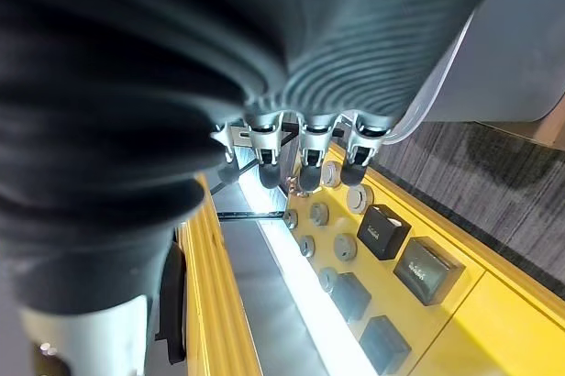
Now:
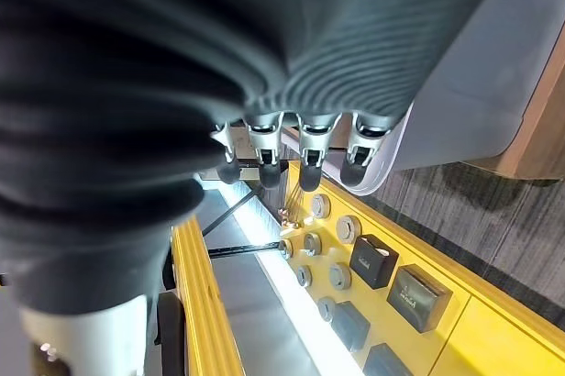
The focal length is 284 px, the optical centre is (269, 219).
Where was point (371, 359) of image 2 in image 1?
[368, 331]
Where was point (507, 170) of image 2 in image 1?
[546, 137]
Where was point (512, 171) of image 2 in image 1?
[551, 138]
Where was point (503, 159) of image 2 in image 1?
[542, 124]
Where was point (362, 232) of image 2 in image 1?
[374, 202]
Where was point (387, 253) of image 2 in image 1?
[399, 224]
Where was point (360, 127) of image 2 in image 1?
on the gripper
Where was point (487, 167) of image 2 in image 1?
[523, 134]
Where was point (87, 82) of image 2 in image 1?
on the gripper
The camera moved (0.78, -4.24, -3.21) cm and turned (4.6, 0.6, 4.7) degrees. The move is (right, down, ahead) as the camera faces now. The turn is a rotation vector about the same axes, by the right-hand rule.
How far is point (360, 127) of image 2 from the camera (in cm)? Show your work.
Same point in image 1: it moves with the camera, so can't triangulate
Estimated depth ≈ 13.8 cm
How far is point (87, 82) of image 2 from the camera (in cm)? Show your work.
Same point in image 1: it moves with the camera, so can't triangulate
Estimated depth ≈ 4.6 cm
